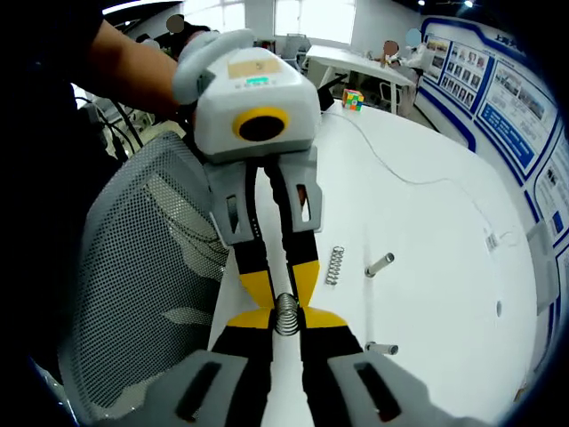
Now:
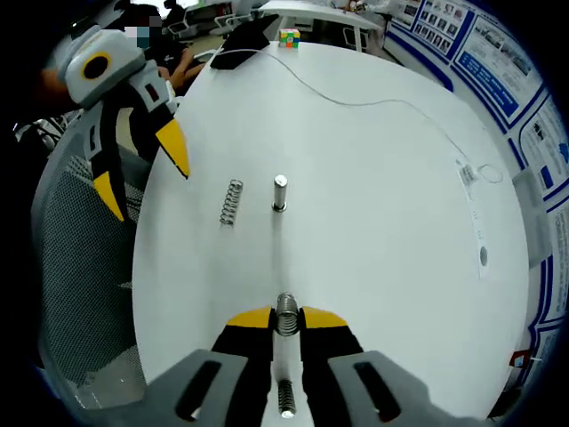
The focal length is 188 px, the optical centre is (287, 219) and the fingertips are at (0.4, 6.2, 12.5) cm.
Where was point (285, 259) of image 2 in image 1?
[374, 317]
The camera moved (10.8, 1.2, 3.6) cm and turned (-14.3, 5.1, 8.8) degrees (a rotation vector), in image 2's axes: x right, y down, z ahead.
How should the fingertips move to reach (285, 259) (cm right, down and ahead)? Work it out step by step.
In image 1: (374, 317)
Lens distortion: too large to triangulate
Depth by eye: about 19.6 cm
Right of the camera = (x - centre x) * depth / focal length = (285 - 287) * 19.6 / 188 = -0.2 cm
Down from the camera = (y - centre y) * depth / focal length = (259 - 219) * 19.6 / 188 = 4.2 cm
From the fingertips = (right, down, depth) - fingertips = (-0.2, 4.2, 19.6) - (0.4, 6.2, 12.5) = (-0.6, -2.0, 7.1) cm
Would the fingertips close on that exact spot? no
